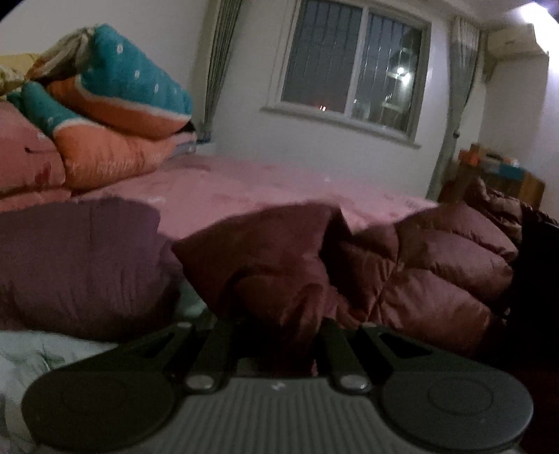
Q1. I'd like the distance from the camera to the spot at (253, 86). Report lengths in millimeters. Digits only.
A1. 2096

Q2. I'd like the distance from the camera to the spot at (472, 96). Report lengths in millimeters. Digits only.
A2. 1730

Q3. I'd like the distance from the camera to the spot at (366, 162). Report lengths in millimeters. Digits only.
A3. 2273

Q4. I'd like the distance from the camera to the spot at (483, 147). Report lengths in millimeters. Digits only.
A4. 1616

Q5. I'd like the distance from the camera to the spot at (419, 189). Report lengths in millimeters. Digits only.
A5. 2307

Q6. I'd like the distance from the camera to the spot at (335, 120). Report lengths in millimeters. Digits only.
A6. 2147

